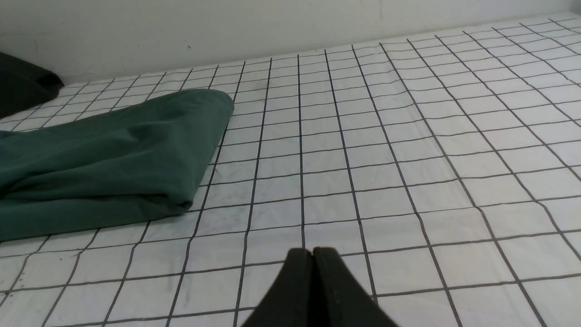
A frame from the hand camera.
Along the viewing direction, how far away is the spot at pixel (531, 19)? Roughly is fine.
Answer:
72 centimeters
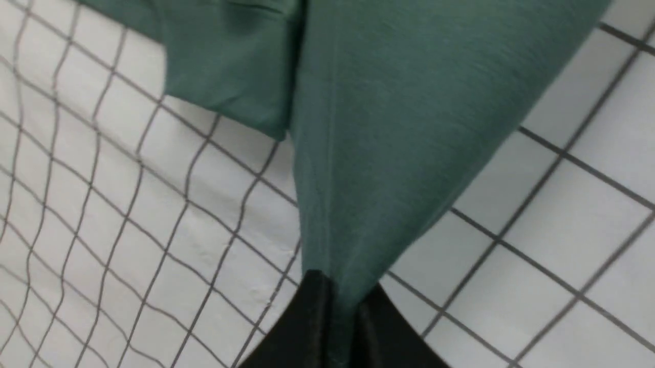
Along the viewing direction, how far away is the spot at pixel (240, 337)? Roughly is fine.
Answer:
30 centimeters
